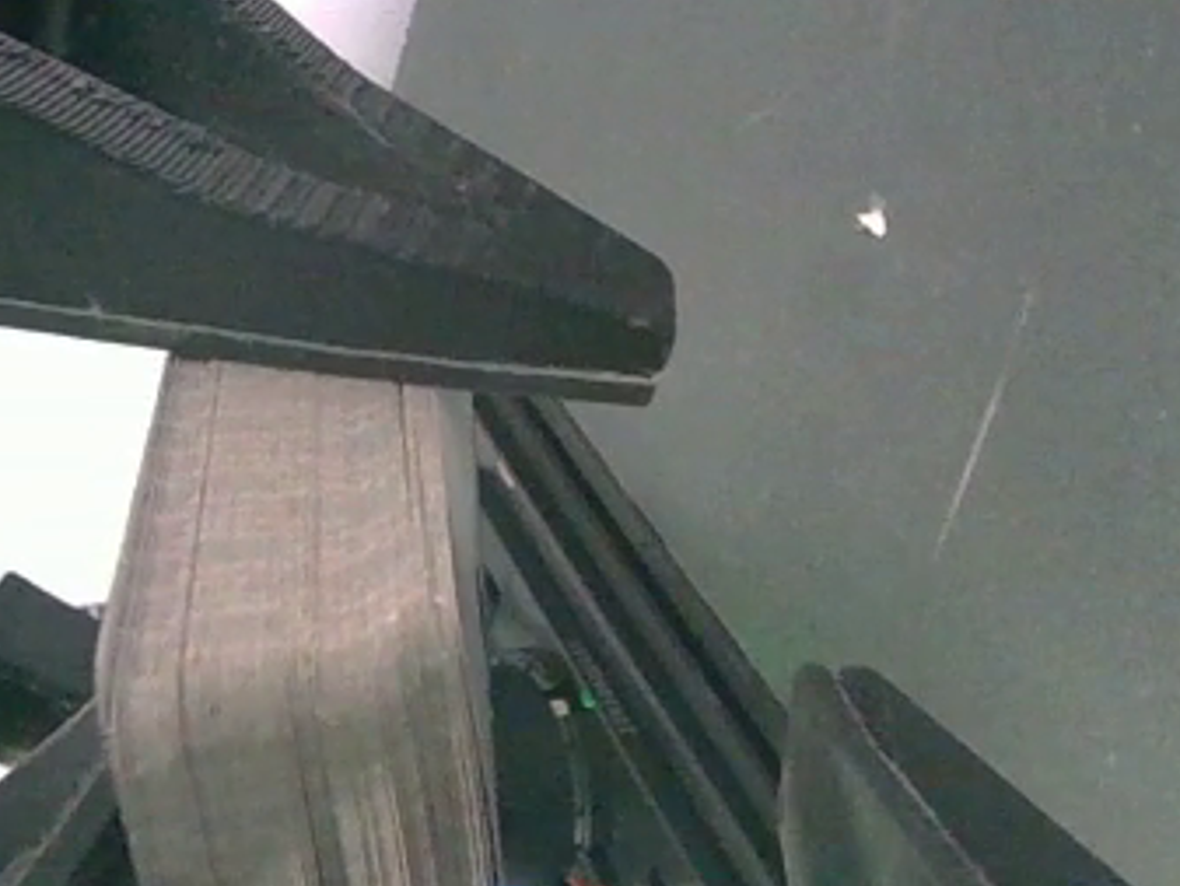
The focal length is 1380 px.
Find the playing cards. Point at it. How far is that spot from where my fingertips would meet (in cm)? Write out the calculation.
Where the fingertips would meet: pixel (505, 737), depth ≈ 9.6 cm
Playing cards: pixel (306, 747), depth ≈ 7.0 cm
Forward = object depth - fingertip depth = 7.0 - 9.6 = -2.6 cm
Right of the fingertips ≈ -1.1 cm
Down from the fingertips ≈ -0.8 cm
Straight-line distance = √(forward² + right² + down²) = √((-2.6)² + (-1.1)² + (-0.8)²) = 2.9 cm
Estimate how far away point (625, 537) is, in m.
0.377
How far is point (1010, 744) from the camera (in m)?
0.262
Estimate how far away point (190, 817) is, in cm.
7.0
